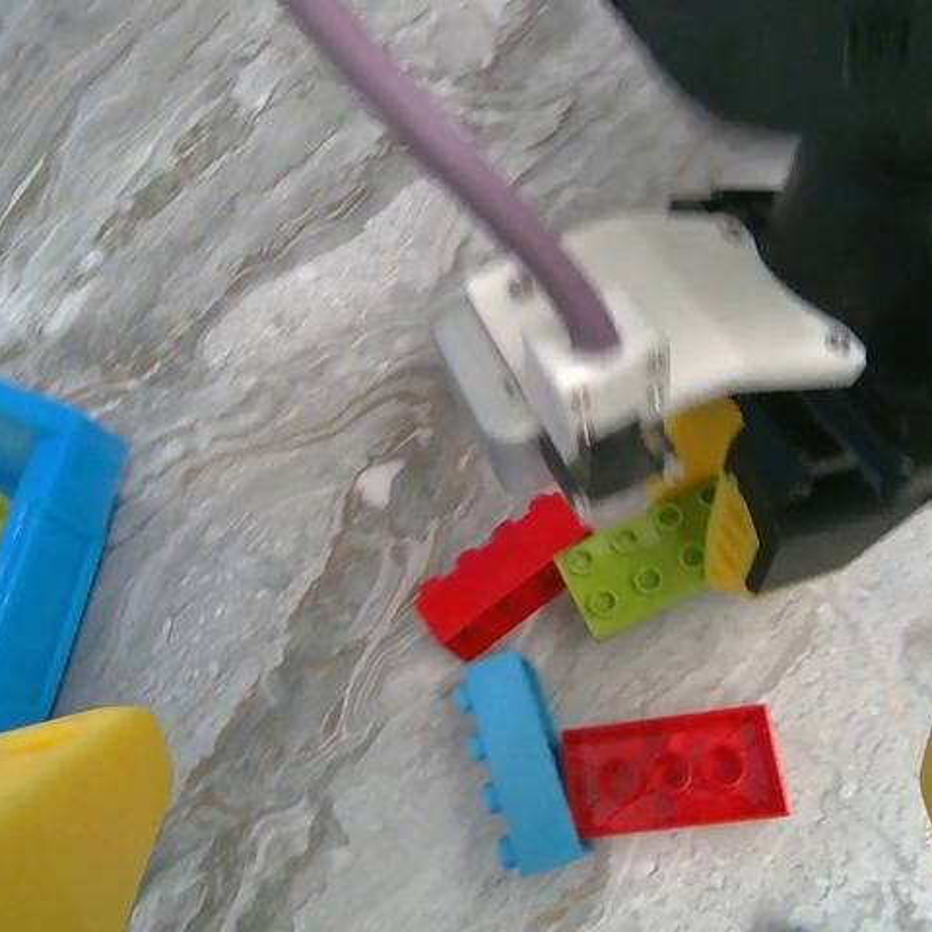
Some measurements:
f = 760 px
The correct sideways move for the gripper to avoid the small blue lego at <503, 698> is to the right.
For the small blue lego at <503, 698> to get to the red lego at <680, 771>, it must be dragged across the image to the right.
